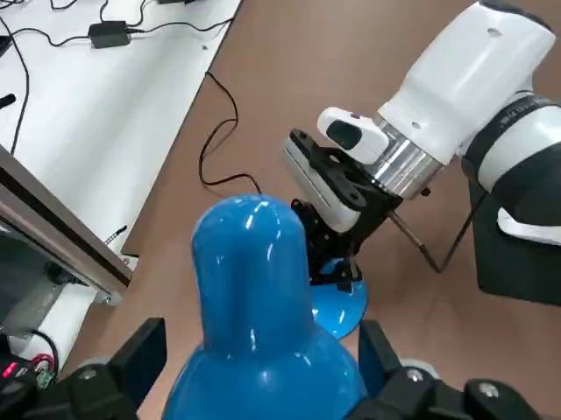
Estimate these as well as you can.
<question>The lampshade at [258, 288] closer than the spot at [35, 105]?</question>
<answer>yes</answer>
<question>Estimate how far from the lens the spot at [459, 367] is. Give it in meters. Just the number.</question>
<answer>0.415</answer>
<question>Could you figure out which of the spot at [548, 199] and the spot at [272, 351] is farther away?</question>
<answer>spot at [548, 199]</answer>
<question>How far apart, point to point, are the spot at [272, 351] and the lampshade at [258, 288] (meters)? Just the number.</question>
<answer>0.027</answer>
